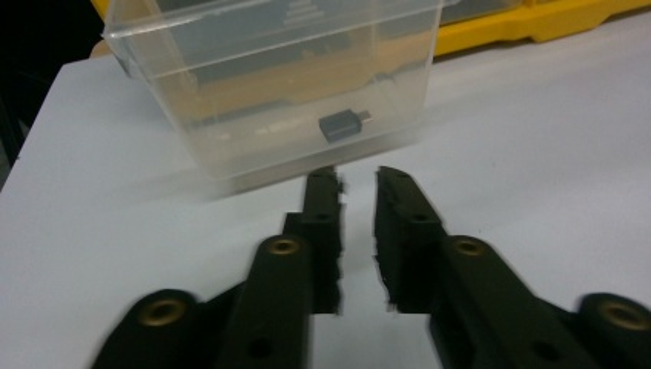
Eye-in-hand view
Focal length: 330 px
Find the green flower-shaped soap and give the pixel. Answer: not in frame
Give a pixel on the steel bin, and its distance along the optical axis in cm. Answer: not found
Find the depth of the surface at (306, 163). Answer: around 19.7 centimeters
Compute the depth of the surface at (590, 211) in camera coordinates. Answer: around 15.9 centimeters
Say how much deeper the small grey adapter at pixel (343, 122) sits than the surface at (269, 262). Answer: around 9.6 centimeters
